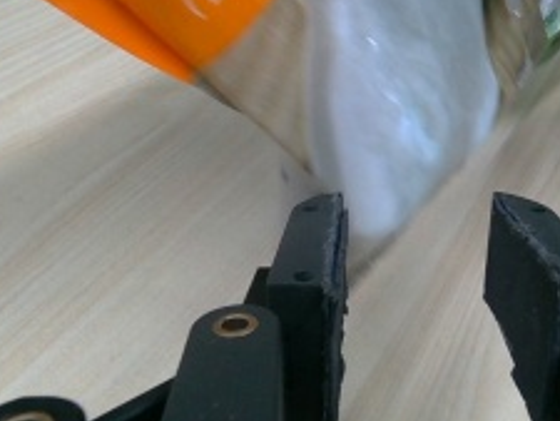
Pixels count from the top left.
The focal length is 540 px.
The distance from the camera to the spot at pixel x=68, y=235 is 0.193 m.
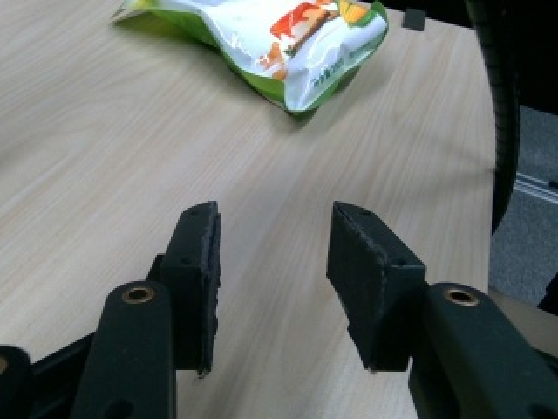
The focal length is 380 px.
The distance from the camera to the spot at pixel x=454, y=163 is 0.247 m.
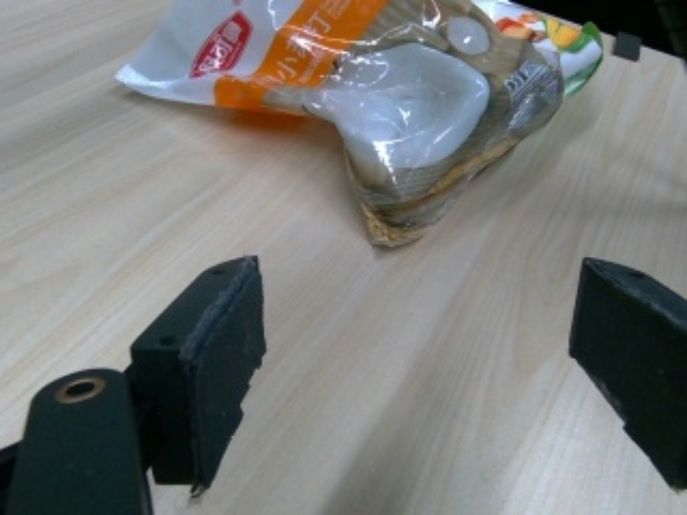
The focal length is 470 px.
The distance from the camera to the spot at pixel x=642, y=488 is 0.145 m.
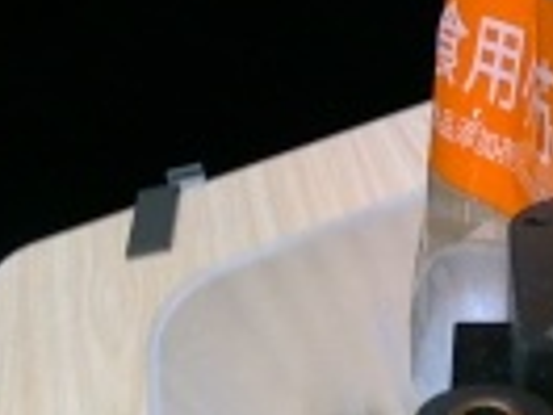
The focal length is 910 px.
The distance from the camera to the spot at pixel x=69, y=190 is 1.037 m.
